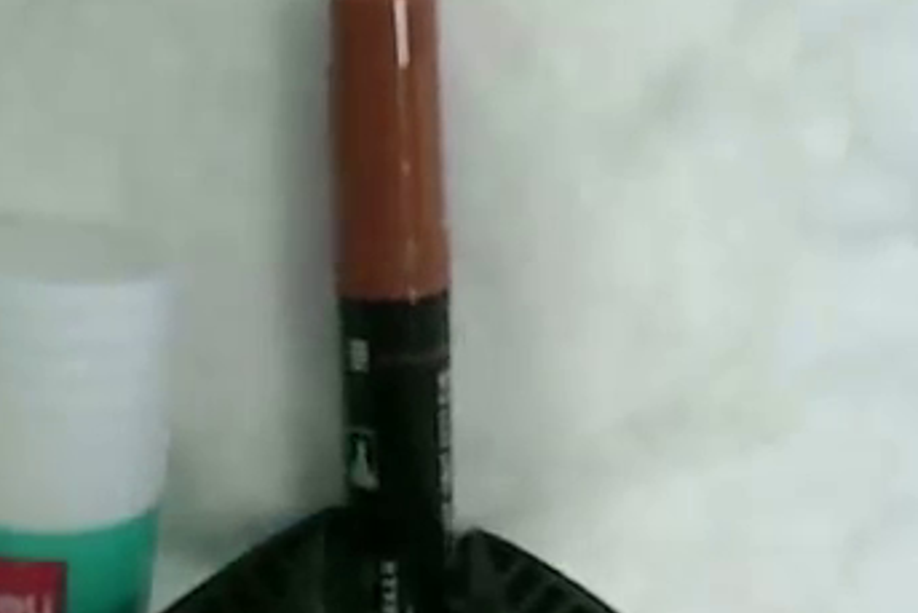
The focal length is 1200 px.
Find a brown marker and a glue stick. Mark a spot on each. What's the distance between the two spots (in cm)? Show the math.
Brown marker: pixel (389, 285), depth ~ 12.0 cm
Glue stick: pixel (41, 475), depth ~ 11.2 cm
Gap in the image plane ~ 3.7 cm
Depth gap = 12.0 - 11.2 = 0.8 cm
Distance = sqrt(gap in the image plane**2 + depth gap**2) = sqrt(3.7**2 + 0.8**2) = 3.8 cm
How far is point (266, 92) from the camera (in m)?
0.117
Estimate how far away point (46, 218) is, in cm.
11.8
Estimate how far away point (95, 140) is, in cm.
11.6
